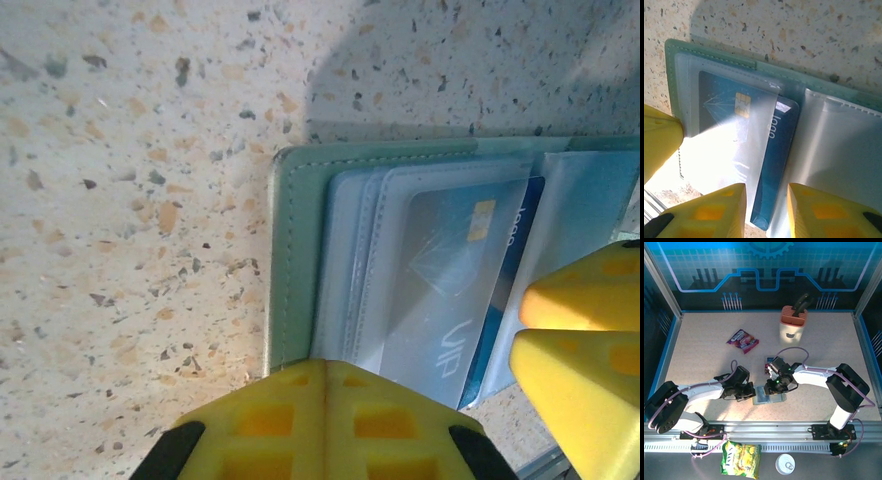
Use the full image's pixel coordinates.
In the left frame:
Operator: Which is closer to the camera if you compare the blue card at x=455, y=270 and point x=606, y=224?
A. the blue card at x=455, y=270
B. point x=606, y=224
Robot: A. the blue card at x=455, y=270
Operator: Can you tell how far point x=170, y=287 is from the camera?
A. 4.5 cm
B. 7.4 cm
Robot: B. 7.4 cm
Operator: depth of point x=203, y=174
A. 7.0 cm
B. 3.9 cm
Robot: A. 7.0 cm
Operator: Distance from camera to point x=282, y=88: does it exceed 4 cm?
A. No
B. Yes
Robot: B. Yes
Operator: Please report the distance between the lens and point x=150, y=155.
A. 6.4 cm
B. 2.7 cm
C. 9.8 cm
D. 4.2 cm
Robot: A. 6.4 cm
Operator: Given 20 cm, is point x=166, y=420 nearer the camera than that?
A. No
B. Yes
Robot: B. Yes
